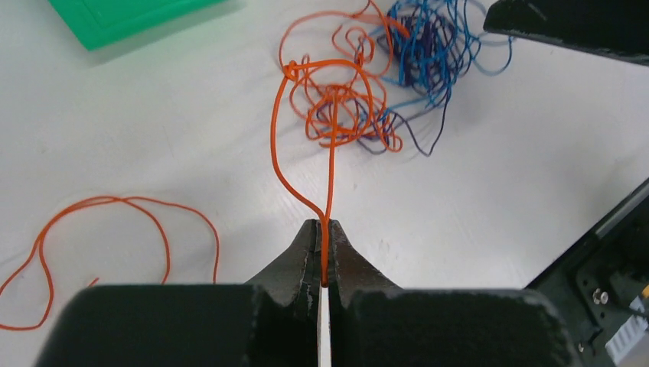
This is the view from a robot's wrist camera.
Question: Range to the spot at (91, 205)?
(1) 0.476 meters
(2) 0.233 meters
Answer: (2)

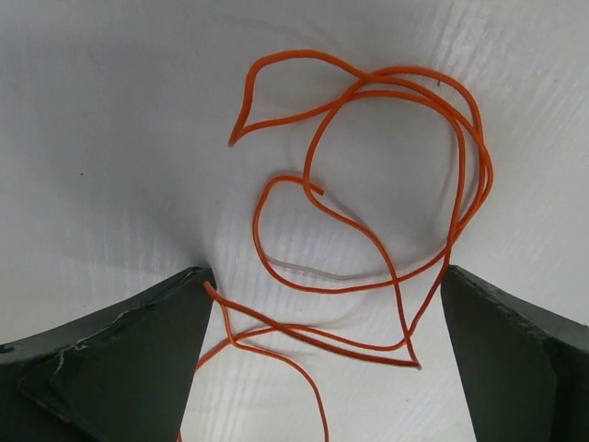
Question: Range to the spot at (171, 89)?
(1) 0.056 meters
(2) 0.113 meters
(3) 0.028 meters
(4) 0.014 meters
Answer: (2)

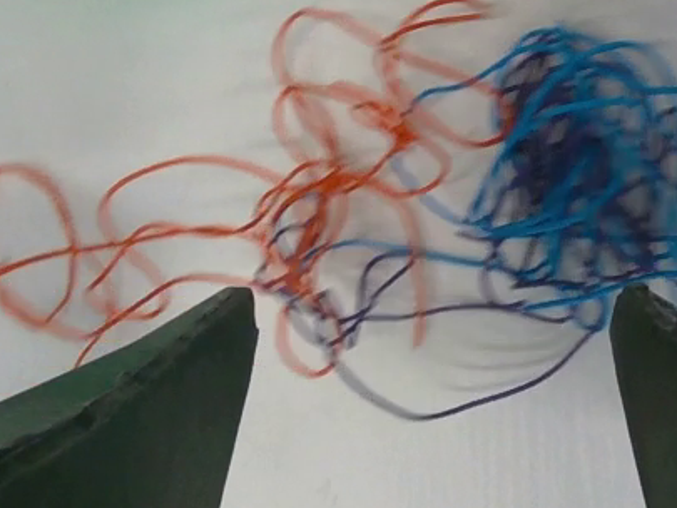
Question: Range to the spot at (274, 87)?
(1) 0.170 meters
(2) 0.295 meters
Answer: (2)

